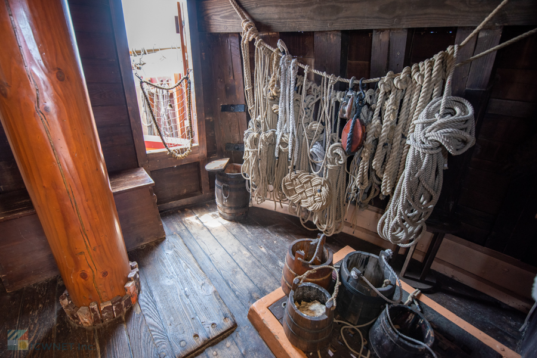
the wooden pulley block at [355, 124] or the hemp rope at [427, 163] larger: hemp rope
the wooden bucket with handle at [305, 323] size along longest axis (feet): 1
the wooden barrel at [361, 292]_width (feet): 1
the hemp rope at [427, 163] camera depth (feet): 5
